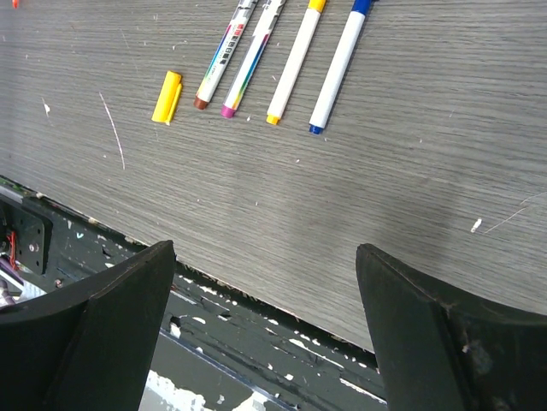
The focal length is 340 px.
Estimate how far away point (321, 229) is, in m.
0.222
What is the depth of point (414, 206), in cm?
19.2
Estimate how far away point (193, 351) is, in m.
0.290
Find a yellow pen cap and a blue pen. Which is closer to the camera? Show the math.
Yellow pen cap: pixel (164, 111), depth ≈ 27.0 cm
Blue pen: pixel (343, 55), depth ≈ 19.5 cm
Comparison: 19.5 < 27.0
Answer: blue pen
